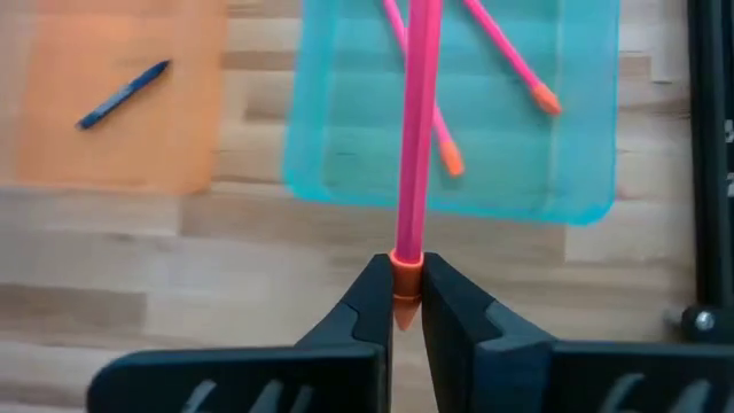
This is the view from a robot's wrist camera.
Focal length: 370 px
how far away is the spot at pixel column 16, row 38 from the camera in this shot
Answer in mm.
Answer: About 313 mm.
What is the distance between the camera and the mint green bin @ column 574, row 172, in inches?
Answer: About 10.7 in.
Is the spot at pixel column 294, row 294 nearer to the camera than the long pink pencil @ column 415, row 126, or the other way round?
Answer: The long pink pencil @ column 415, row 126.
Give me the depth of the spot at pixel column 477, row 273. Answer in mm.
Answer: About 268 mm.
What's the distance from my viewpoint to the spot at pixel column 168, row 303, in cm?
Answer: About 28.0 cm.
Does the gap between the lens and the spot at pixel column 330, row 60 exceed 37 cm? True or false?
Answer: False.
